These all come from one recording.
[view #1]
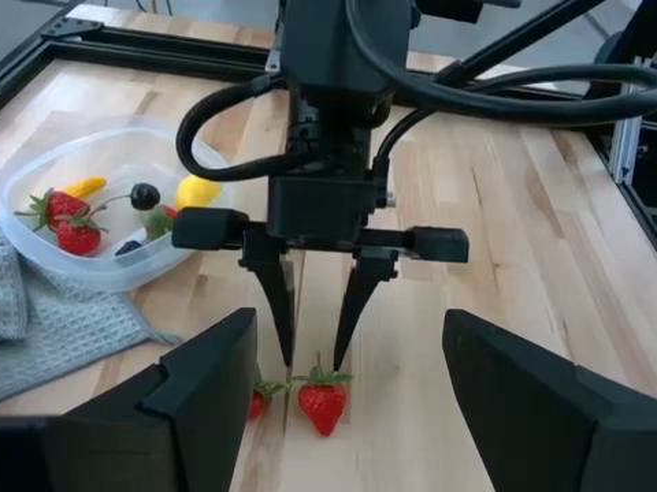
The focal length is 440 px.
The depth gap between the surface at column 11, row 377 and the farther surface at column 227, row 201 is 112 mm.
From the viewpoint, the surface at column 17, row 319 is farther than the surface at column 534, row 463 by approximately 241 mm.
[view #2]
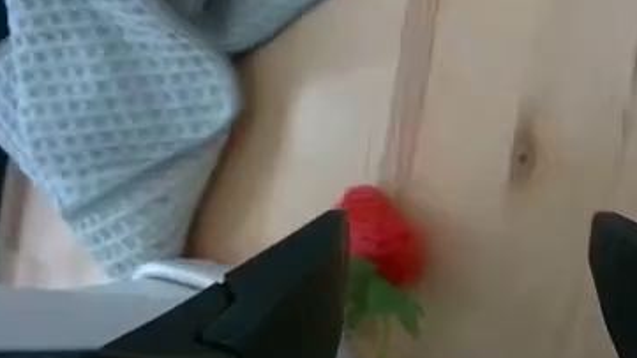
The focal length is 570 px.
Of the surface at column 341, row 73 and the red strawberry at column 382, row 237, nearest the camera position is the red strawberry at column 382, row 237.
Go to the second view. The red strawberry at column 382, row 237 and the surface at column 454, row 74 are 59 mm apart.
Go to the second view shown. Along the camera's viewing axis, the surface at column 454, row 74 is 186 mm out.
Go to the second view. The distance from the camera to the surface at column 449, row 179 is 187 mm.
